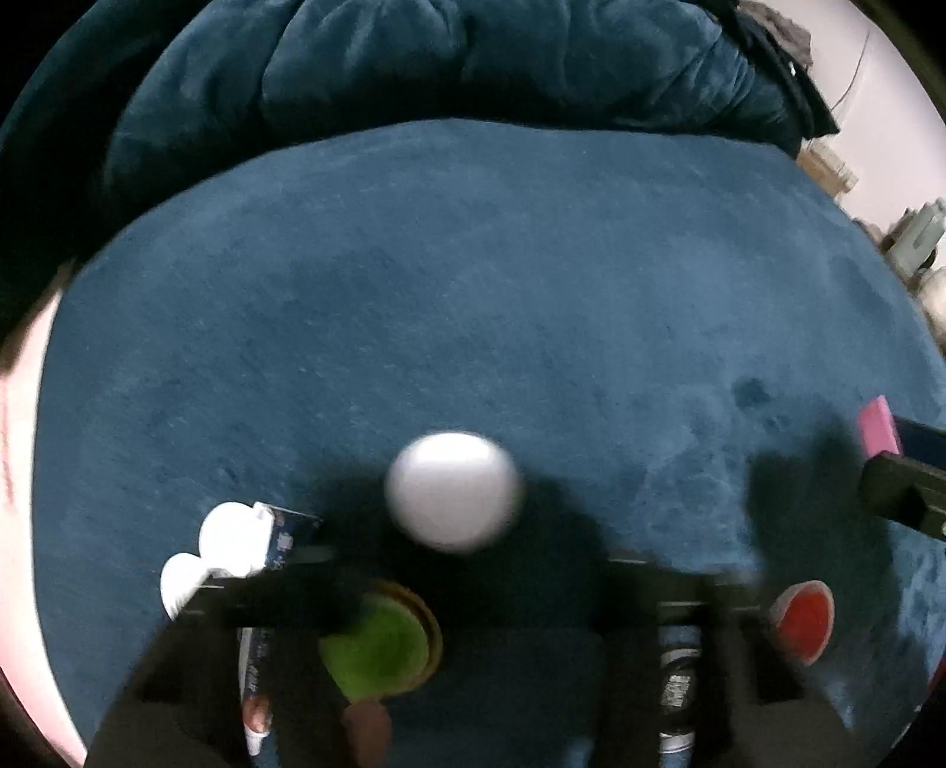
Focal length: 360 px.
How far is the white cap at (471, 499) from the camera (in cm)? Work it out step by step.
Real size: about 4.2 cm
Edge pixels: (394, 462), (513, 519)
Size in pixels = sqrt((513 - 394)^2 + (519 - 462)^2) = 132 px
Distance from the camera = focal length * real size / size in pixels = 360 * 4.2 / 132 = 11.5 cm
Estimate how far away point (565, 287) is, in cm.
16.2
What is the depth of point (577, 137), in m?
0.244
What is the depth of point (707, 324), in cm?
15.6
